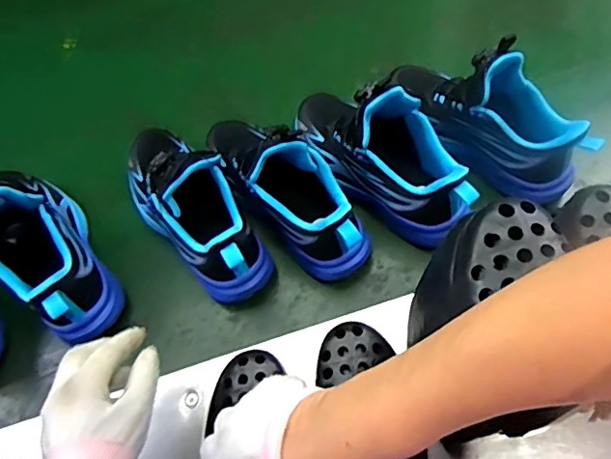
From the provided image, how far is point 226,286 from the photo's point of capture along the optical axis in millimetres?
575

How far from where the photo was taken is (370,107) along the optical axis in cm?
52.5

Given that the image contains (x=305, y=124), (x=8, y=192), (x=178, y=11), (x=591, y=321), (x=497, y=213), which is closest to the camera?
(x=591, y=321)

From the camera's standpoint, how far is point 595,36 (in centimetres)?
74.0

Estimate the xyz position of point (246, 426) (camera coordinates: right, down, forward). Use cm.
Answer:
(-3.7, 12.6, 35.1)

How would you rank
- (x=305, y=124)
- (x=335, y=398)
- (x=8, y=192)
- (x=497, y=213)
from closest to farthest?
(x=335, y=398), (x=497, y=213), (x=8, y=192), (x=305, y=124)

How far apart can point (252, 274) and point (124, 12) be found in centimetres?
52.8

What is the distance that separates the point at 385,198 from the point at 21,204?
368mm

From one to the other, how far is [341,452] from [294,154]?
324 mm

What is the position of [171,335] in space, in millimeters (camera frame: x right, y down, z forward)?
(-141, 113, 588)

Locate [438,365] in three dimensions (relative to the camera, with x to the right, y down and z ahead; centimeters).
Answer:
(6.8, 6.9, 27.0)

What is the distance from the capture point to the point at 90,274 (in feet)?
1.909

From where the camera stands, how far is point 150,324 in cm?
60.0

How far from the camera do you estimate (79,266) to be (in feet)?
1.858

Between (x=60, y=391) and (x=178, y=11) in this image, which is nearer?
(x=60, y=391)

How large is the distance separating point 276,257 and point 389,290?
13.4 cm

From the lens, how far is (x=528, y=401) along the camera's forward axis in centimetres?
25.1

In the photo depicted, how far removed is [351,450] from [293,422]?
46 mm

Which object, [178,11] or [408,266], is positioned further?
[178,11]

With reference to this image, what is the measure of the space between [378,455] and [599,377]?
126mm

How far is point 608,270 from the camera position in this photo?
0.740 feet

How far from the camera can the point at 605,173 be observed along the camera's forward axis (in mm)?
623

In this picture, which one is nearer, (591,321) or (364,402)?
(591,321)
